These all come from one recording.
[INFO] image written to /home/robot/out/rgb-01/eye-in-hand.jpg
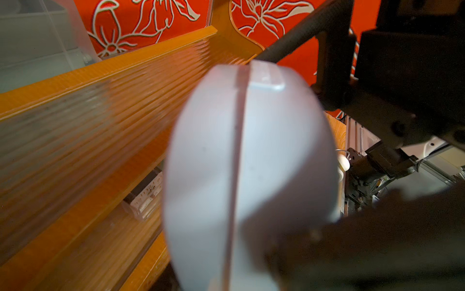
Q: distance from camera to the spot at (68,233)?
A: ~10.9cm.
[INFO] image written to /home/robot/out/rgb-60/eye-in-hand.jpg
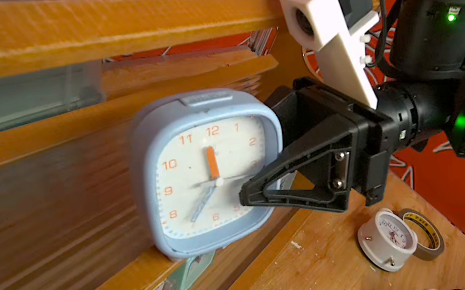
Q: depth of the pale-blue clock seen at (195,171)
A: ~22.4cm.
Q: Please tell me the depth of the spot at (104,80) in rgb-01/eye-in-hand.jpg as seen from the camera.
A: ~19.9cm.
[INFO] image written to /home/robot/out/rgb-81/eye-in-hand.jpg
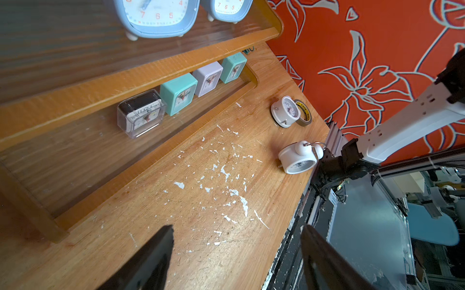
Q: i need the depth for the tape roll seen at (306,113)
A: ~62.3cm.
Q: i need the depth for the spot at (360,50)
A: ~60.0cm.
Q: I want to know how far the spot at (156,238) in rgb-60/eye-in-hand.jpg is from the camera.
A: ~22.0cm.
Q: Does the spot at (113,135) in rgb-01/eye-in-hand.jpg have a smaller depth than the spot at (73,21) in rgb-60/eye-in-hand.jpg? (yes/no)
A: No.
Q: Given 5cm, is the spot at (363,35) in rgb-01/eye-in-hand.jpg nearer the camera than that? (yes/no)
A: No.
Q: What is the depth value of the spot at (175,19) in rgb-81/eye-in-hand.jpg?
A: ~18.8cm.
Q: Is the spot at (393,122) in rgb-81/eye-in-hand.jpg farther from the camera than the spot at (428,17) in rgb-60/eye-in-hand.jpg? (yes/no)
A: Yes.
